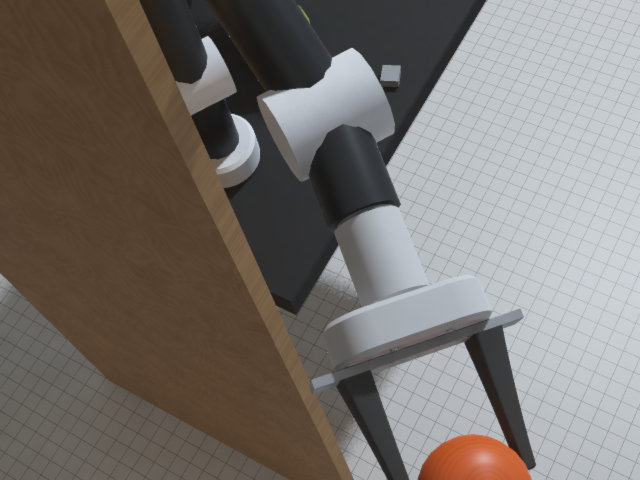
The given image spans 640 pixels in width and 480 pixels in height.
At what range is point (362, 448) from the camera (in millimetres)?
1629

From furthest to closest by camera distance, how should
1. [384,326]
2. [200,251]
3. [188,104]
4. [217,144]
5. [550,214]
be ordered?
[550,214]
[217,144]
[188,104]
[200,251]
[384,326]

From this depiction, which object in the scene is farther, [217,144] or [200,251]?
[217,144]

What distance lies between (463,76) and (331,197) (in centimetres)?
152.3

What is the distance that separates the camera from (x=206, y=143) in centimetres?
92.5

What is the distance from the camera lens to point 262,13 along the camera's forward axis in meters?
0.532

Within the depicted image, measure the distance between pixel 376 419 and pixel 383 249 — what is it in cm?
9.5

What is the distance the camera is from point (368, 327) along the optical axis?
49.6 centimetres

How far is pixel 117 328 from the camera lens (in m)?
1.237

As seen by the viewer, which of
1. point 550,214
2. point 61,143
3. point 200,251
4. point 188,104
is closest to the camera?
point 61,143

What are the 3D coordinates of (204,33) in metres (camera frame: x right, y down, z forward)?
(-0.137, -0.245, 1.082)

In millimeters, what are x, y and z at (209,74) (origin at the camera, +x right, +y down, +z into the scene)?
(-102, -153, 845)

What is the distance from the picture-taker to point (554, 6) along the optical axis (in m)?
2.043

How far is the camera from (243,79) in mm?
1040

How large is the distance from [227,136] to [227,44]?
188 millimetres

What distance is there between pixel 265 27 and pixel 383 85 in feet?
1.591

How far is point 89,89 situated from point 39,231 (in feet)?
1.472

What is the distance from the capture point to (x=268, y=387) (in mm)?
1052

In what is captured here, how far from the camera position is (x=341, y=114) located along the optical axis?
1.757ft

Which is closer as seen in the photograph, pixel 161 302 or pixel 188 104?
pixel 188 104

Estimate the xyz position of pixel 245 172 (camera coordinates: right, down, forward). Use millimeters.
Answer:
(-78, -71, 961)

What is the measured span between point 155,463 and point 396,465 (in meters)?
1.259

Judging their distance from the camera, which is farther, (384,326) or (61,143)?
(61,143)
